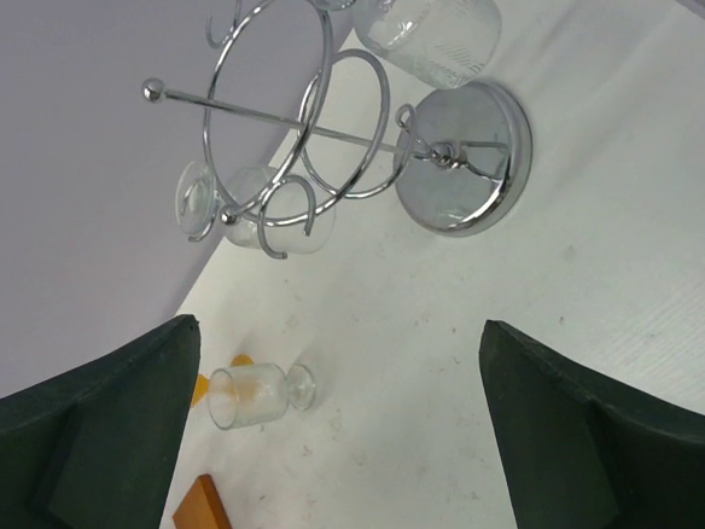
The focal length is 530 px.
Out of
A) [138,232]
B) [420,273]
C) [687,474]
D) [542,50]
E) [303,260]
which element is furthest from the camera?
[138,232]

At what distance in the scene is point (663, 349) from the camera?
374 mm

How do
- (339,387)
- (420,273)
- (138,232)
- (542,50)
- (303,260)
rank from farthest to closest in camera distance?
1. (138,232)
2. (303,260)
3. (339,387)
4. (420,273)
5. (542,50)

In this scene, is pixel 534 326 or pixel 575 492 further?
pixel 534 326

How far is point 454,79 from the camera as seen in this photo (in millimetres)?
347

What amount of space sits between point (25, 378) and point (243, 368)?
20.26 inches

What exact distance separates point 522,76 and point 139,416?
1.485 ft

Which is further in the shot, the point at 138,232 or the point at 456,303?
the point at 138,232

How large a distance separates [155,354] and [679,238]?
1.243 feet

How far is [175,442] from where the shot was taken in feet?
0.41

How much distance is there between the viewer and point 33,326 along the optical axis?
0.79 metres

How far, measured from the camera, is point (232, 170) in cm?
73.0

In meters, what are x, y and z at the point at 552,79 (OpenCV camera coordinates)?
(0.170, -0.158, 0.443)

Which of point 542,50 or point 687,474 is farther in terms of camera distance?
point 542,50

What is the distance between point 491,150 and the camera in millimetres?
463

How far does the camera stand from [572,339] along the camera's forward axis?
16.59 inches

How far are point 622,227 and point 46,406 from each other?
40.9 cm

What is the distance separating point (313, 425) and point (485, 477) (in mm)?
239

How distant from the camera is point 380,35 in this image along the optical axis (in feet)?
1.02

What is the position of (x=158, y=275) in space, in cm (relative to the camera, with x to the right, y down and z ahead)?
(-30.7, 1.8, 82.8)

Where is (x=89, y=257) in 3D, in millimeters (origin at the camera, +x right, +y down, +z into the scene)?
(-370, -9, 733)

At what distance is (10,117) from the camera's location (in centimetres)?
53.1

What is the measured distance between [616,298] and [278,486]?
491mm
